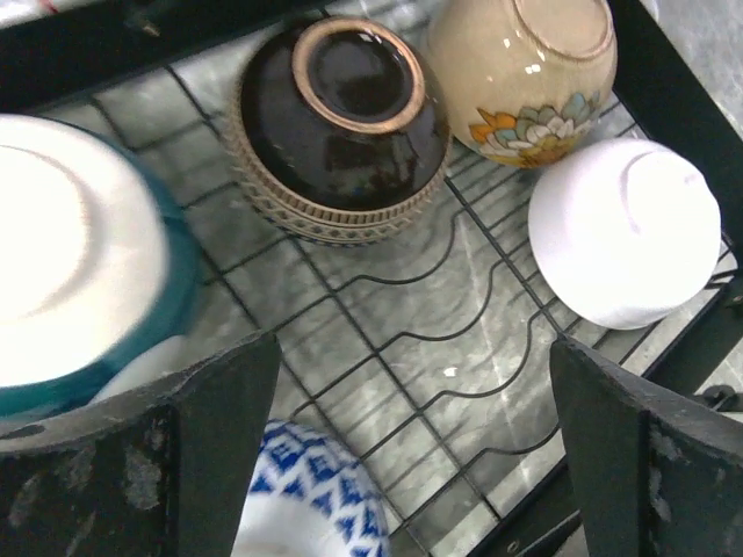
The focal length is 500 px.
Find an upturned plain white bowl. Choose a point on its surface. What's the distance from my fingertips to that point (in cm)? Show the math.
Where the fingertips would meet: pixel (412, 340), depth ≈ 14.9 cm
Upturned plain white bowl: pixel (625, 232), depth ≈ 24.6 cm
Forward = object depth - fingertip depth = 24.6 - 14.9 = 9.7 cm
Right of the fingertips ≈ 10.1 cm
Down from the fingertips ≈ -4.2 cm
Straight-line distance = sqrt(forward^2 + right^2 + down^2) = sqrt(9.7^2 + 10.1^2 + (-4.2)^2) = 14.6 cm
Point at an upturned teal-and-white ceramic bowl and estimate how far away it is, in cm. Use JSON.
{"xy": [47, 255], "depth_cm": 15.1}
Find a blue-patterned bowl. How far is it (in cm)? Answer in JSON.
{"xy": [302, 505], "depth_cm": 17.3}
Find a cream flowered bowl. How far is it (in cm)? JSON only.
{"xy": [523, 64], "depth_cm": 24.5}
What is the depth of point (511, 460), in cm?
27.5
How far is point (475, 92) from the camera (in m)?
0.258
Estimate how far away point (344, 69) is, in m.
0.203
